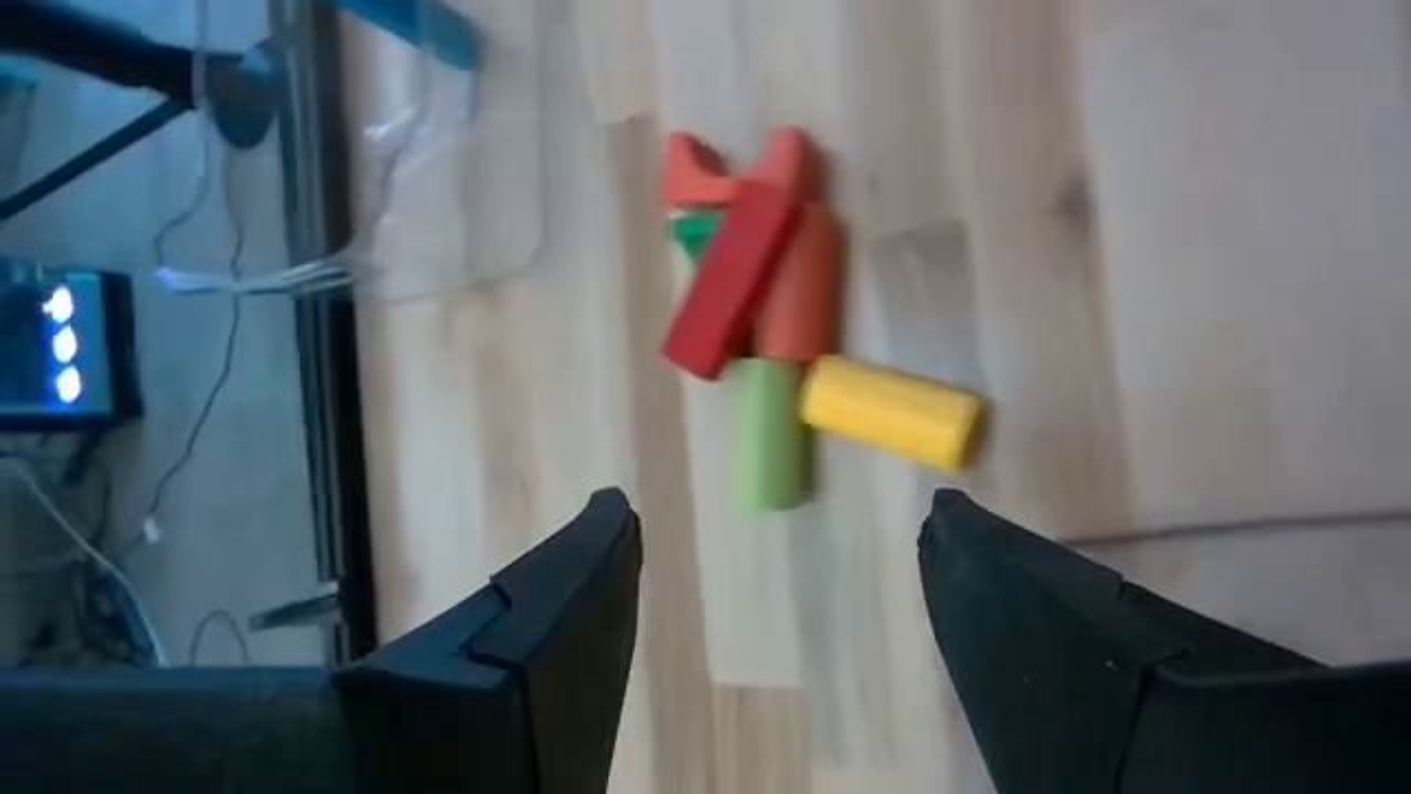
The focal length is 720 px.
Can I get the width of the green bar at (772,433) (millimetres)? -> 29 mm
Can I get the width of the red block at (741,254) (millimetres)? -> 27 mm
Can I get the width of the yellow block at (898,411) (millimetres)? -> 29 mm
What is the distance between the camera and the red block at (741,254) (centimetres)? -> 26.8 cm
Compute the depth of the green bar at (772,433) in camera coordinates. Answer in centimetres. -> 28.1 cm
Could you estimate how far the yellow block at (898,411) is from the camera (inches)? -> 10.1 in
